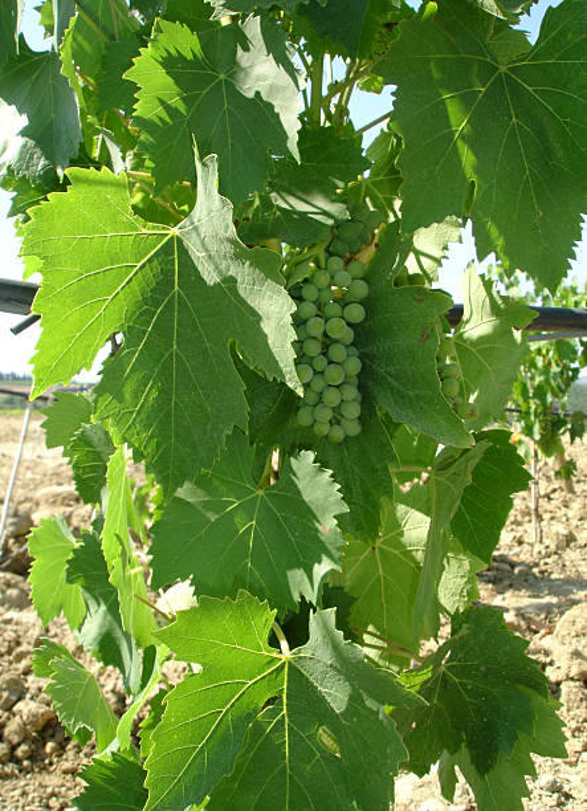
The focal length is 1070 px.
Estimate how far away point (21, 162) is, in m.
0.675
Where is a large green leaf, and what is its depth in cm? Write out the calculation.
Location: (158, 316)
Endpoints: (70, 170), (232, 427)
Apparent size = sqrt((232 - 70)^2 + (427 - 170)^2) = 304 px
Real size ≈ 16.5 cm
Distance from the camera = focal length * real size / apparent size = 1070 * 16.5 / 304 = 58.1 cm
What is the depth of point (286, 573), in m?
0.624
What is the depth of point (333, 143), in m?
0.641
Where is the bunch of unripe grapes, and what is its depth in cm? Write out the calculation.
Location: (330, 349)
Endpoints: (329, 439), (333, 256)
Apparent size = sqrt((333 - 329)^2 + (439 - 256)^2) = 183 px
Real size ≈ 10.7 cm
Distance from the camera = focal length * real size / apparent size = 1070 * 10.7 / 183 = 62.6 cm
